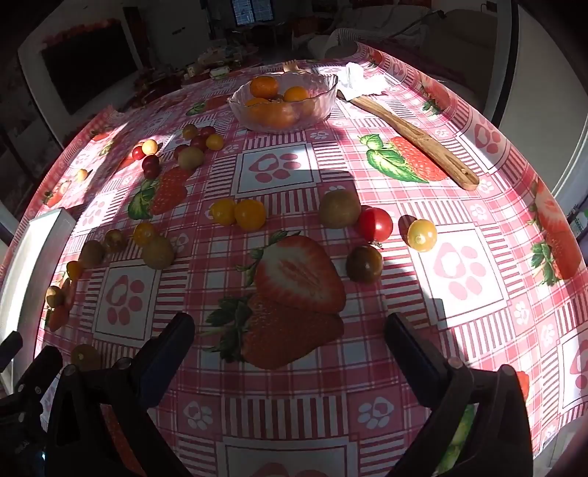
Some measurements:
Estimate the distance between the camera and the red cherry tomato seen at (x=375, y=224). Looking through the camera, the red cherry tomato seen at (x=375, y=224) is about 0.127 m away.
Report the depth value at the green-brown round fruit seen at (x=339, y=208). Along the camera's viewing axis, the green-brown round fruit seen at (x=339, y=208) is 0.134 m out.
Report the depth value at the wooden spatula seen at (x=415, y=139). From the viewpoint of this photo, the wooden spatula seen at (x=415, y=139) is 0.186 m away.
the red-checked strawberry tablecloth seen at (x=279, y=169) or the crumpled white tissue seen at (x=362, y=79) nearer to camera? Of the red-checked strawberry tablecloth seen at (x=279, y=169) and the crumpled white tissue seen at (x=362, y=79), the camera is closer to the red-checked strawberry tablecloth.
